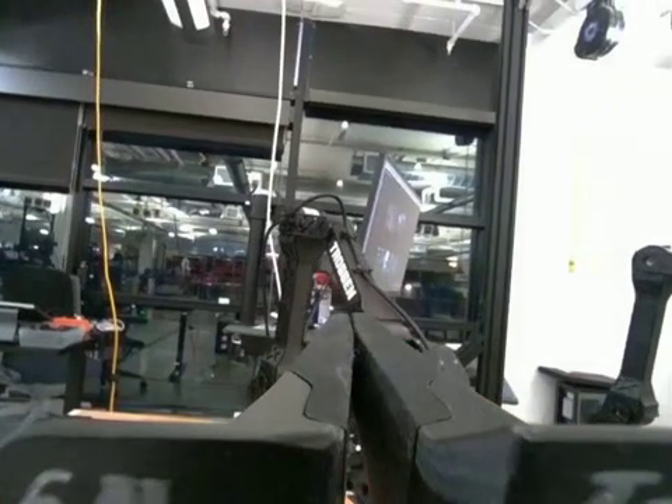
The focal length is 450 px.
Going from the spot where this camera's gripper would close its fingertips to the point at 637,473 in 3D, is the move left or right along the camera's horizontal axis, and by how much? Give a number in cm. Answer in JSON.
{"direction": "right", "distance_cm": 2.1}

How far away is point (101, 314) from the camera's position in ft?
10.75

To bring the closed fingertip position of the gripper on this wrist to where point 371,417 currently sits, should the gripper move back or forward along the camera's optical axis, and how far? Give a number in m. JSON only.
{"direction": "back", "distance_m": 0.028}

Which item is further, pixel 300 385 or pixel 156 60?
pixel 156 60

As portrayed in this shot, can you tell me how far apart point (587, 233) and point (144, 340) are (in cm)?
331.7

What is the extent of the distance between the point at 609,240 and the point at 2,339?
348.2 cm

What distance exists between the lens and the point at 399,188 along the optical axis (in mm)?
1370

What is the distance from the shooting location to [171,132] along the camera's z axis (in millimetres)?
3237

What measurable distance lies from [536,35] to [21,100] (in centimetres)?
366.9

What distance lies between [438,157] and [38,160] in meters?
2.96

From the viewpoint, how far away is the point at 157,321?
3499mm

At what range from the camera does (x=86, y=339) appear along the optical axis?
197.6cm

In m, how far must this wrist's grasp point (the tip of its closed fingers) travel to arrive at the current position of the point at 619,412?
0.92

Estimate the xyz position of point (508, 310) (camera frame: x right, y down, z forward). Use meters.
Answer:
(0.308, 0.104, 0.831)

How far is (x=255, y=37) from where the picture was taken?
3282mm

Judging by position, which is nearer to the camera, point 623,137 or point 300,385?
point 300,385

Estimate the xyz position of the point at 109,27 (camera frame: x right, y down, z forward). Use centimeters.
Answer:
(-161.9, -160.8, 312.2)

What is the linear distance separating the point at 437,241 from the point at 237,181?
1608 millimetres

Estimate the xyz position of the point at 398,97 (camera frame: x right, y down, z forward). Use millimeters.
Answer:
(463, -1170, 3472)

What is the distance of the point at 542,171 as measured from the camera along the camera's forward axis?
3179 millimetres

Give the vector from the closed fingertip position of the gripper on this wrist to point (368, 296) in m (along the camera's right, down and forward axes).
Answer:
(0.041, 0.041, 0.517)

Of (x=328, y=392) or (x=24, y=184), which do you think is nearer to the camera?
(x=328, y=392)

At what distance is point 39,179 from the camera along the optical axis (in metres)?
3.09

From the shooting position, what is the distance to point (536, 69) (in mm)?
3237

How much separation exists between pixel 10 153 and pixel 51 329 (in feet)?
6.35
